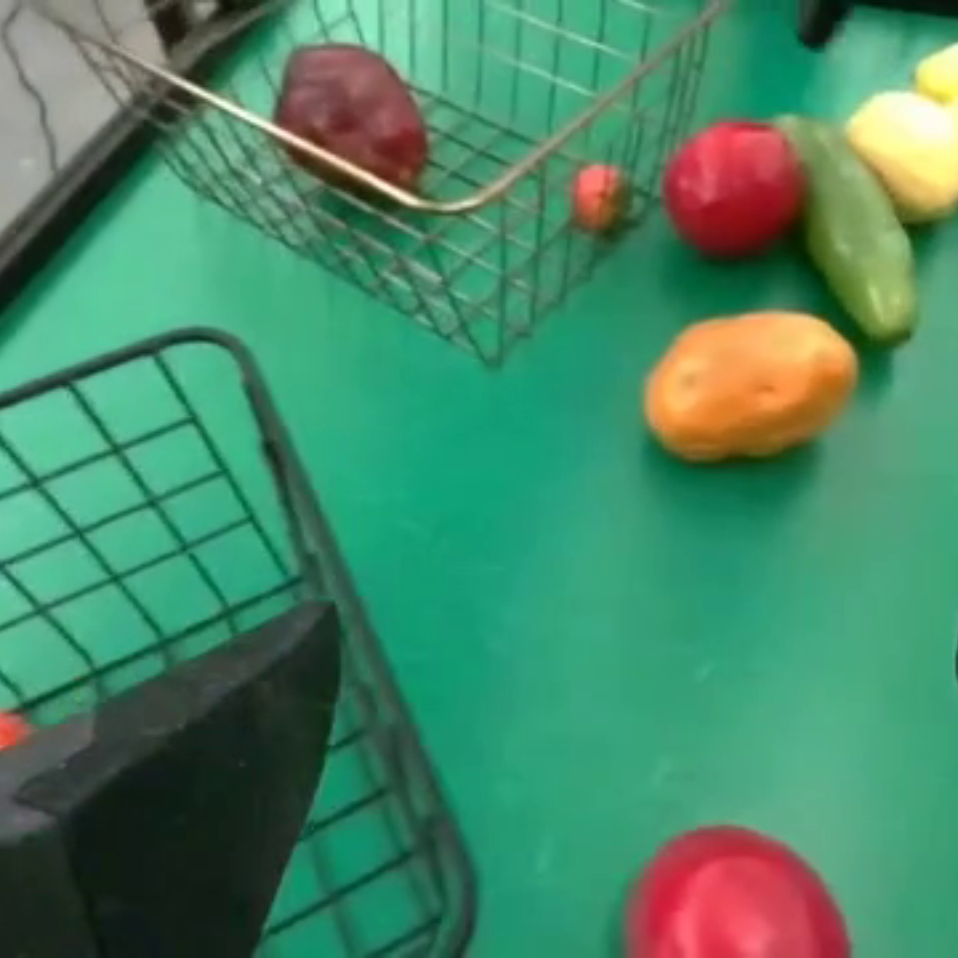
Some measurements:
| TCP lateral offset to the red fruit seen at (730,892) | Right: 0.035 m |
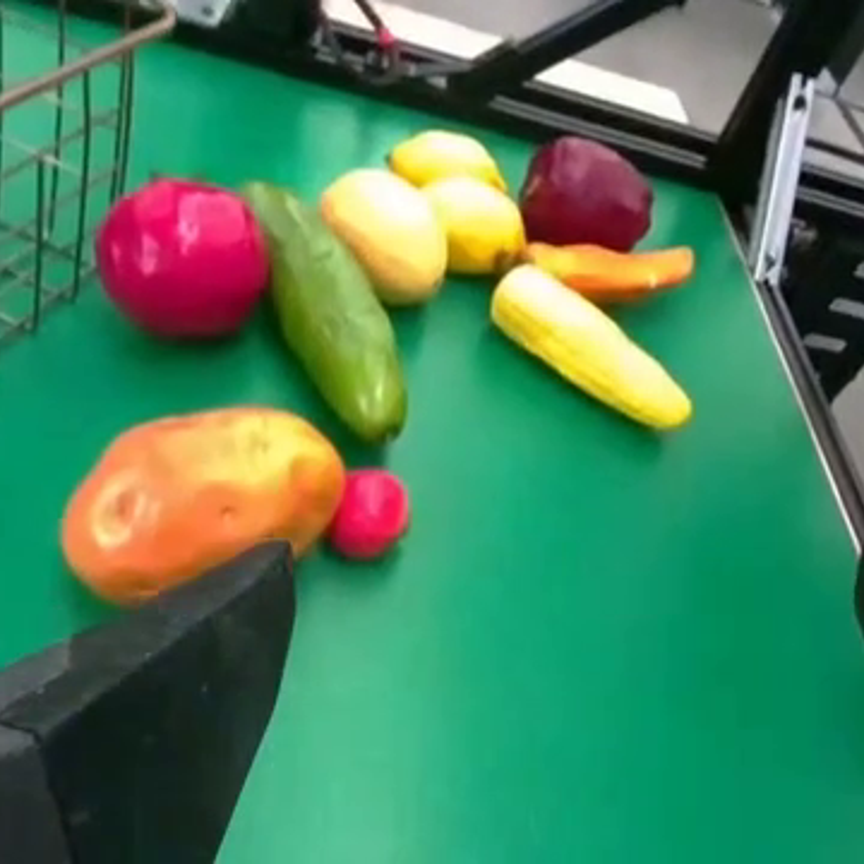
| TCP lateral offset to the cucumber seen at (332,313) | Left: 0.091 m |
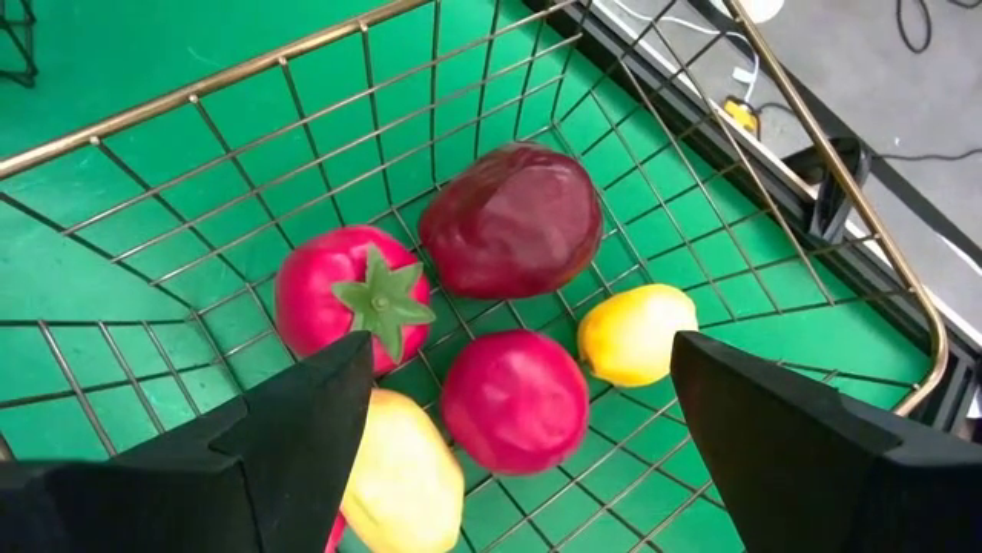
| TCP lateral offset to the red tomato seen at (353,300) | Left: 0.065 m |
